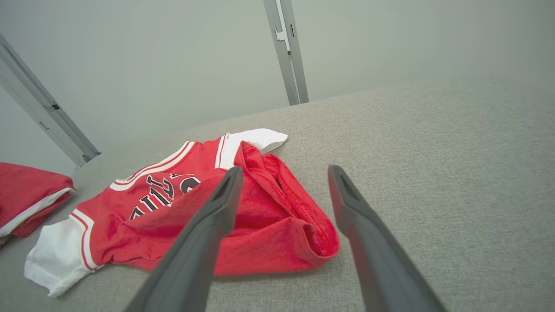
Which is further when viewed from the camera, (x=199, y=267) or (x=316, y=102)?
(x=316, y=102)

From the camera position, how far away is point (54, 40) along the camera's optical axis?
0.733 metres

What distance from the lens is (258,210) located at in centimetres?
21.7

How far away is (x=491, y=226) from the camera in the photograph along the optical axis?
18.5cm

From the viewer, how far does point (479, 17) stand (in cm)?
60.4

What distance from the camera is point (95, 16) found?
2.257ft

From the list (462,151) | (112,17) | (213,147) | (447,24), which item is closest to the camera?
(462,151)

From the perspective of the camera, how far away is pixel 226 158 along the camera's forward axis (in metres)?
0.331

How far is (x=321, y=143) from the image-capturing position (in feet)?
1.099

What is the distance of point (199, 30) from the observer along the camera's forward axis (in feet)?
2.291

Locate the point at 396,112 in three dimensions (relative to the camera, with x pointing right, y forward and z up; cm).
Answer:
(20.2, 35.8, 7.3)

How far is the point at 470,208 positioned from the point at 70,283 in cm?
46.9

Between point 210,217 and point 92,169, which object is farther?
point 92,169

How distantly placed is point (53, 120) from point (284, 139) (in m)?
1.067

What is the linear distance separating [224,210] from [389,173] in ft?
0.769

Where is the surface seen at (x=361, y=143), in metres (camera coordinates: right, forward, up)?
(0.123, 0.312, 0.017)

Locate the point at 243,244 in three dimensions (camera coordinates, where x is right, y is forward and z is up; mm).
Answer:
(-32, 198, -83)

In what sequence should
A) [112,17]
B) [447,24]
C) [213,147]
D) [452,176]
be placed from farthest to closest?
[112,17] → [447,24] → [213,147] → [452,176]

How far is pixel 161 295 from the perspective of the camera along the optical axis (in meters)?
0.054

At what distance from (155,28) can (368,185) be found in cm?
82.9

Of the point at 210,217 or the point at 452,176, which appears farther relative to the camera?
the point at 452,176

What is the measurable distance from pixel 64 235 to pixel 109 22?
747 millimetres

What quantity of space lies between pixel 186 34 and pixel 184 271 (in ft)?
2.732
